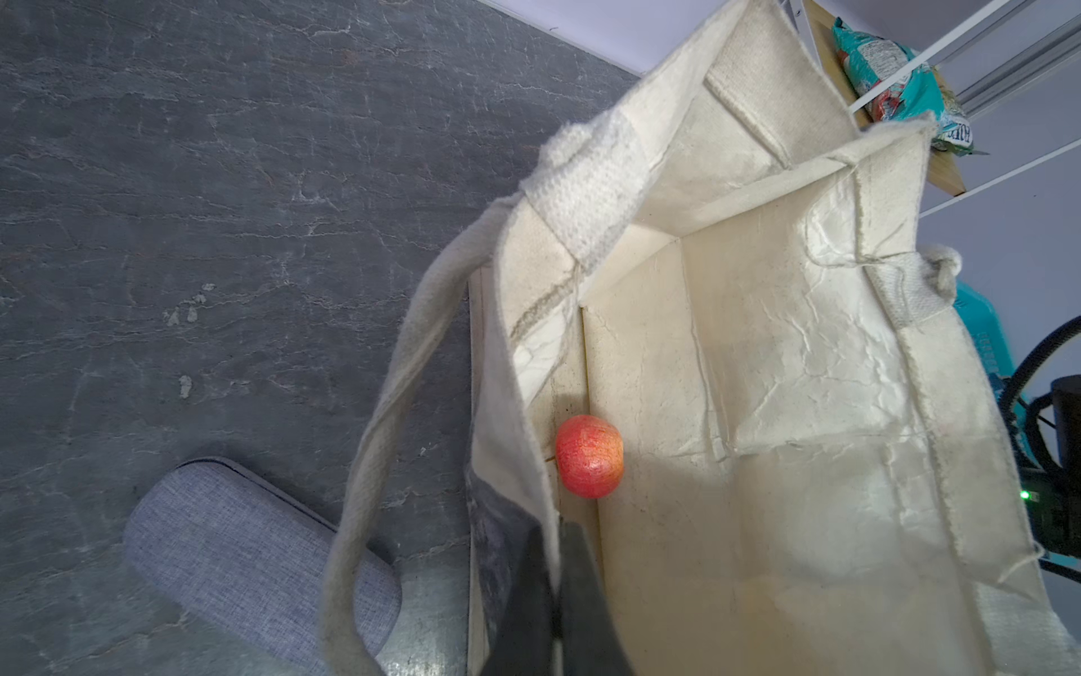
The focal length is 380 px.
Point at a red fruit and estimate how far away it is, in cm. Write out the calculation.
Position in the image: (587, 440)
Edges: (556, 457), (622, 455)
Span in the image = sqrt((622 - 556)^2 + (457 - 455)^2) = 66 px
True span: about 5.3 cm
Depth = focal length * true span / span in the image = 380 * 5.3 / 66 = 30.5 cm
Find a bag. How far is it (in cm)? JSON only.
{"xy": [715, 297], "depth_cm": 28.6}
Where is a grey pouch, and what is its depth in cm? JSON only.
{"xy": [223, 541], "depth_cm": 21.7}
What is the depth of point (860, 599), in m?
0.207
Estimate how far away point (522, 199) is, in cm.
10.1
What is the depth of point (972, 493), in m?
0.188
